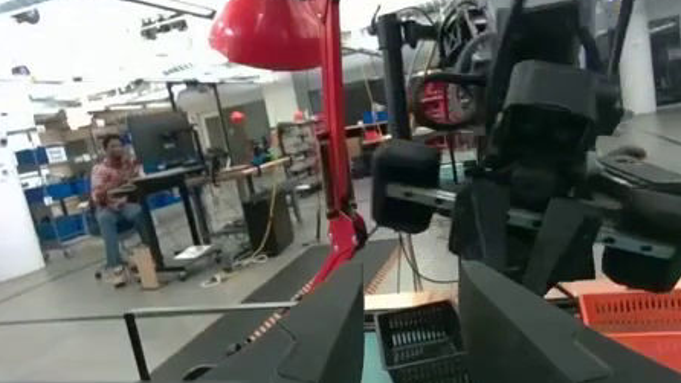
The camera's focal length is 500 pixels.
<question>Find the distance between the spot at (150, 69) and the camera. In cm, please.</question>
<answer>roughly 480 cm</answer>
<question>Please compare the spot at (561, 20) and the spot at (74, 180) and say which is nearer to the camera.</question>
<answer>the spot at (561, 20)</answer>
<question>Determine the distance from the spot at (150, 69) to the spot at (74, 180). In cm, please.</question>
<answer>roughly 134 cm</answer>
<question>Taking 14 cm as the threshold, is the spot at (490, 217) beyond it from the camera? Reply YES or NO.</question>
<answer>YES</answer>
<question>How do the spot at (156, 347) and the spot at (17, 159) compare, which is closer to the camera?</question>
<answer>the spot at (156, 347)</answer>
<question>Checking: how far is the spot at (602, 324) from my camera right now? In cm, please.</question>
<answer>roughly 58 cm</answer>
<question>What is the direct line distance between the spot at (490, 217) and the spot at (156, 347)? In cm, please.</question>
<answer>roughly 310 cm</answer>
